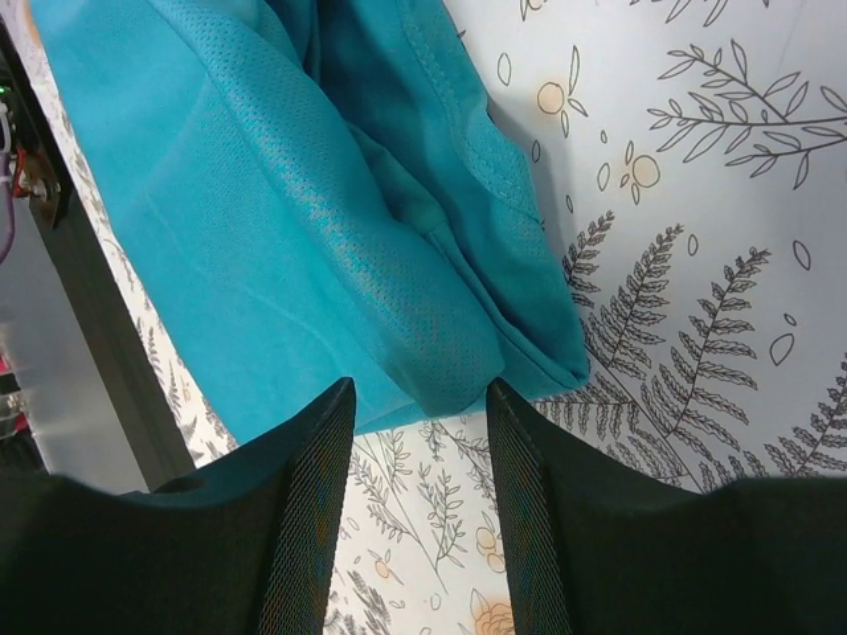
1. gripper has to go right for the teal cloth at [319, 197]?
No
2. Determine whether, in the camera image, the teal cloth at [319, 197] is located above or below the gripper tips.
Above
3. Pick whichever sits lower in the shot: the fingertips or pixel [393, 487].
Pixel [393, 487]
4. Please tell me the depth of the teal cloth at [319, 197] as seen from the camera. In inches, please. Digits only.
5.0
